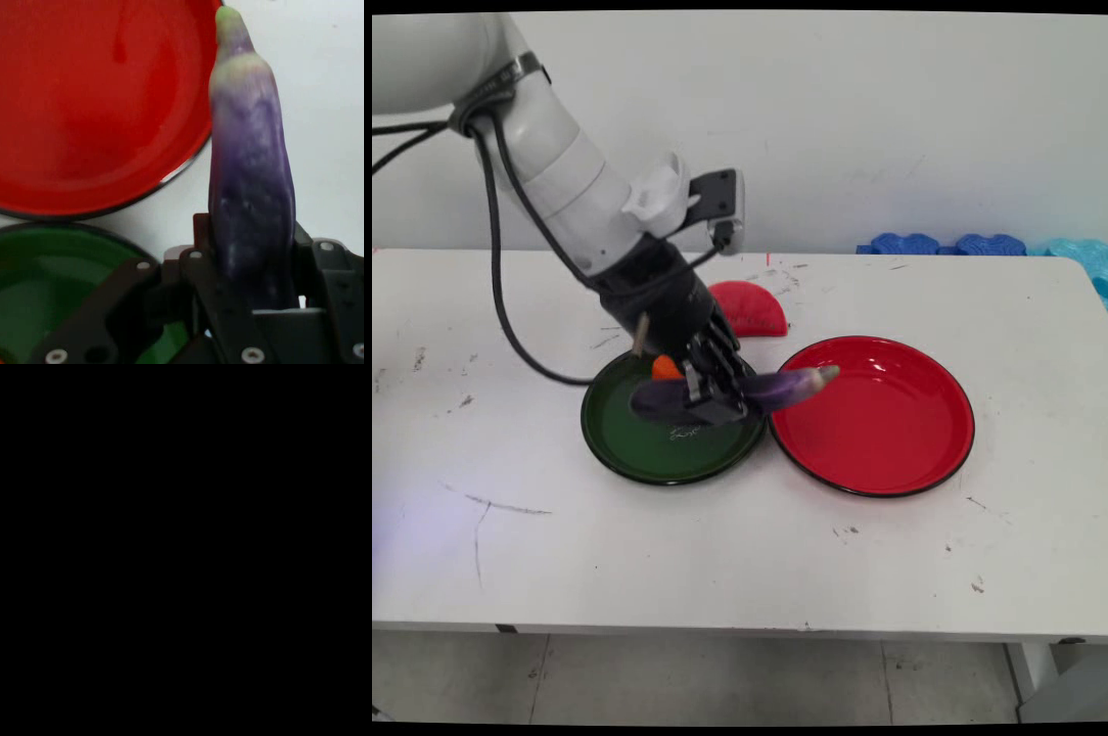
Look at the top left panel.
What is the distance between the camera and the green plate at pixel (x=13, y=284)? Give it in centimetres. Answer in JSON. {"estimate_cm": 31.8}
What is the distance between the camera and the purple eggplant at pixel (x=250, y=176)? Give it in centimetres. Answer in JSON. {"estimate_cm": 15.7}
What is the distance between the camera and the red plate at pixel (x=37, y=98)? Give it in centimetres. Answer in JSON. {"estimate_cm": 33.7}
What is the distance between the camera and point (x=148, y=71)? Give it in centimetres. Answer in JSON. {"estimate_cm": 34.9}
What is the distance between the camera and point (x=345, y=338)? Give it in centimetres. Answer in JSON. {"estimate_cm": 9.8}
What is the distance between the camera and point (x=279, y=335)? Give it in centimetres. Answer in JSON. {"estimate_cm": 11.0}
